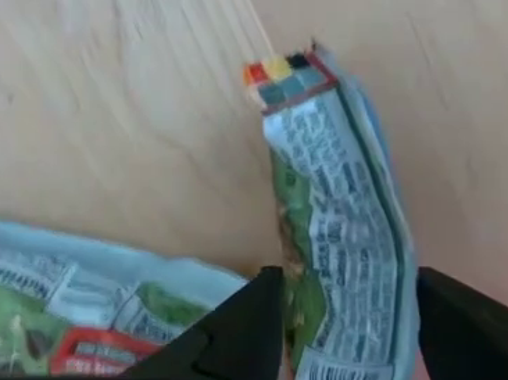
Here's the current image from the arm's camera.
What's the depth to the silvery granola bar at (339, 235)?
A: 0.05 metres B: 0.22 metres C: 0.47 metres D: 0.10 metres
D
Based on the hand-eye camera, up or down to aim at the silvery granola bar at (339, 235)?
A: down B: up
B
